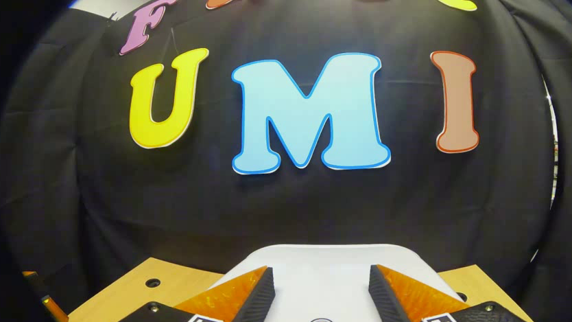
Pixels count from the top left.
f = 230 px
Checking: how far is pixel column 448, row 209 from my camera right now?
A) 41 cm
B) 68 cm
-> A
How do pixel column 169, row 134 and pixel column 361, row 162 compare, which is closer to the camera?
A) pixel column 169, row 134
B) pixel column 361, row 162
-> B
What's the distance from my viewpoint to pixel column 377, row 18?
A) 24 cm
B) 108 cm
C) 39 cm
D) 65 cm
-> C
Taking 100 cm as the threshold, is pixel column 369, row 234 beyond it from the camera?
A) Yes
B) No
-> B
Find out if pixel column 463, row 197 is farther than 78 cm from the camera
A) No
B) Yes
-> A
